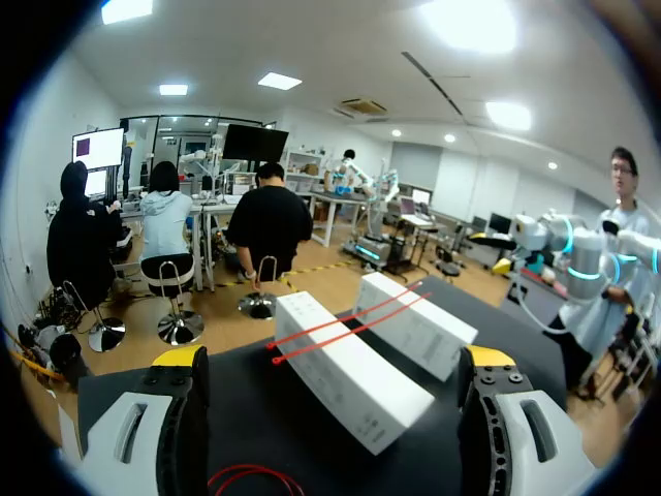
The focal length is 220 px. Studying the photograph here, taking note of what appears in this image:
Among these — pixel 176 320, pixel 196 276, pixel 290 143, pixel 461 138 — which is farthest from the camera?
pixel 290 143

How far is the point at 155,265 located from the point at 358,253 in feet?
8.209

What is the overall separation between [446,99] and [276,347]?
347.2 cm

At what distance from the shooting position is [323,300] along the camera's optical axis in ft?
6.490

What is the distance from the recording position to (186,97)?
2876 millimetres

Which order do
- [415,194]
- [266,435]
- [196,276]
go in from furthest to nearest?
[415,194] → [196,276] → [266,435]

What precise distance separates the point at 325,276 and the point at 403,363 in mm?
2047

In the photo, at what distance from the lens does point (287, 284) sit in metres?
2.106

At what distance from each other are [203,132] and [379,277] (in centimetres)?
592.6

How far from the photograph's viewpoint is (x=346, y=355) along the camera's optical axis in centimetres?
26.2

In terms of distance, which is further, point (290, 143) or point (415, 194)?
point (415, 194)

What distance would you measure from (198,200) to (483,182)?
16.892 ft

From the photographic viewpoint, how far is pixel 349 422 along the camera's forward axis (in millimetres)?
238

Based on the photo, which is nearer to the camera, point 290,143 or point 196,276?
point 196,276

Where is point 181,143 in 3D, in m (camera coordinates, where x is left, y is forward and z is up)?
(3.793, 3.873, 2.767)

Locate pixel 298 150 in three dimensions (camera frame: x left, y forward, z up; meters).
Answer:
(0.775, 4.266, 2.247)

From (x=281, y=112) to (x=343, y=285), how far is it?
414.2 cm

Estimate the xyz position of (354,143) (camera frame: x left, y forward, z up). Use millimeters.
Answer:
(-496, 5049, 2858)

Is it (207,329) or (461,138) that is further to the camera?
(461,138)

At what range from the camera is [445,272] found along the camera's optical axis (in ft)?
7.153

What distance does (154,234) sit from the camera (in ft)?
2.780

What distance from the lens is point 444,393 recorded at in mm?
322

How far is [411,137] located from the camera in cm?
453.5
